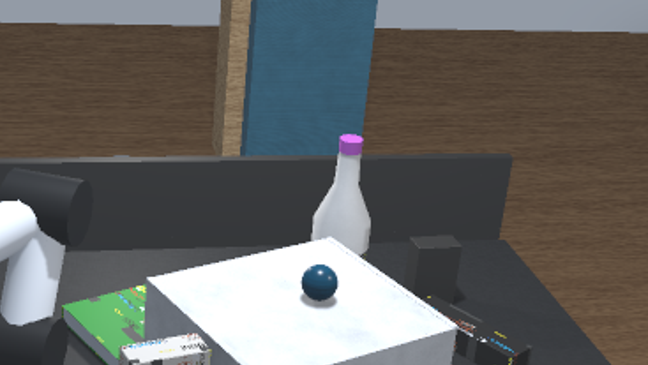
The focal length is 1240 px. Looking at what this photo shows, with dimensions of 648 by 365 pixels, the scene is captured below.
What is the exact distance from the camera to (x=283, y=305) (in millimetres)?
1419

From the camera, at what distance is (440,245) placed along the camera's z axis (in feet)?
5.87

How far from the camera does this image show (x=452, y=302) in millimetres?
1832

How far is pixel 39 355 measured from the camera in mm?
1378

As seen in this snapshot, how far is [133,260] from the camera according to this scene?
186.8cm

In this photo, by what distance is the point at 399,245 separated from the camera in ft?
6.57

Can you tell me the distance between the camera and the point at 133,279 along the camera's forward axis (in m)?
1.81
